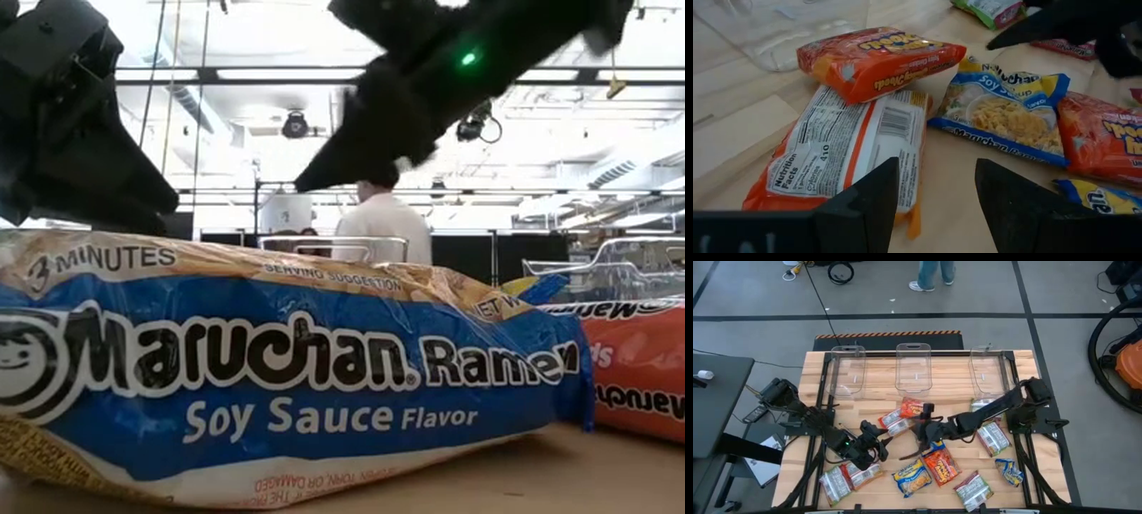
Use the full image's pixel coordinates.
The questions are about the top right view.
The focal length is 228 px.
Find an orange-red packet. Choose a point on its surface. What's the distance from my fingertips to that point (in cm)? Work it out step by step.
Where the fingertips would meet: at (940, 168), depth ≈ 11.0 cm
Orange-red packet: at (880, 59), depth ≈ 19.5 cm
Ahead = object depth − fingertip depth = 19.5 − 11.0 = 8.5 cm
Right of the fingertips ≈ -4.4 cm
Down from the fingertips ≈ -7.8 cm
Total distance = √(ahead² + right² + down²) = √(8.5² + (-4.4)² + (-7.8)²) = 12.3 cm
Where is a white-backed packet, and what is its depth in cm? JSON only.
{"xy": [848, 152], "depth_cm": 16.6}
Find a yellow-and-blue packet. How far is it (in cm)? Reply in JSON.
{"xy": [1009, 115], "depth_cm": 23.1}
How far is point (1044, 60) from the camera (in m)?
0.390
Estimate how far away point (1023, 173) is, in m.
0.235
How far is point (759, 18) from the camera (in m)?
0.298
